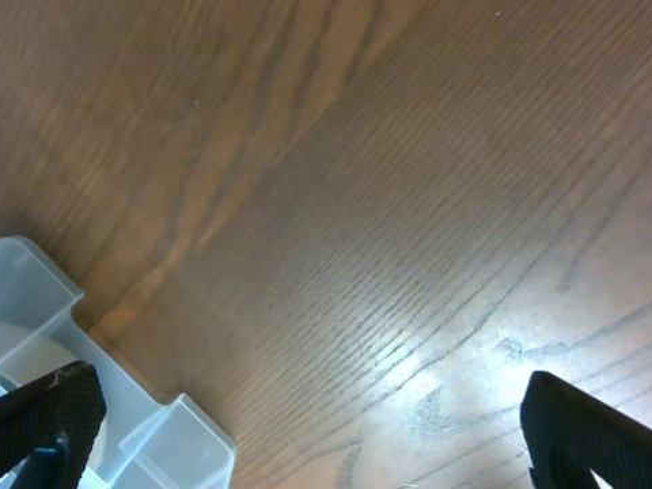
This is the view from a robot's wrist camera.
To be level with the container located at (12, 299), the gripper must still advance 19.9 cm.
Compared with the fingertips, the container located at (12, 299) sits off to the side by 21.5 cm to the left.
